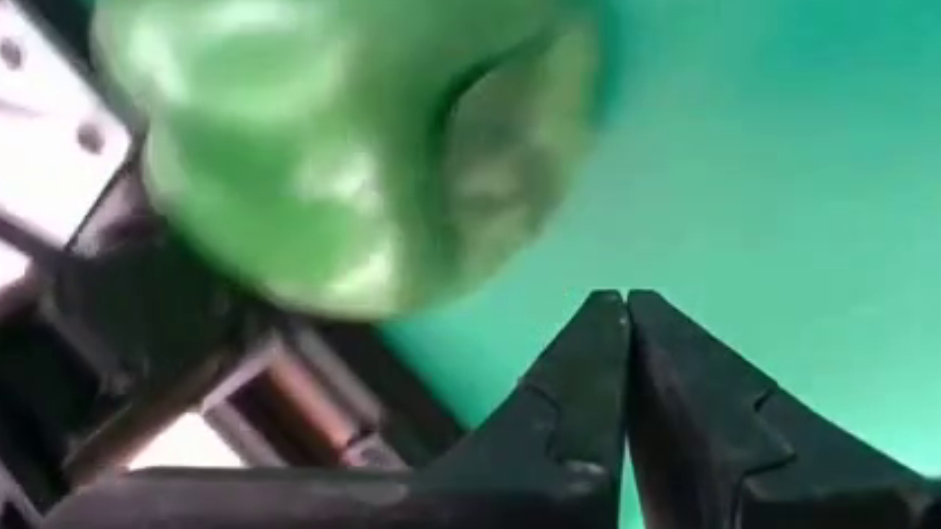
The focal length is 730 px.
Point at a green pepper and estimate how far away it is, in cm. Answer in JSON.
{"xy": [350, 52], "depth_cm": 10.9}
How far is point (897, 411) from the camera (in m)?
0.175
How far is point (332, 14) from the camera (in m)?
0.108
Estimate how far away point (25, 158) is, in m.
0.205
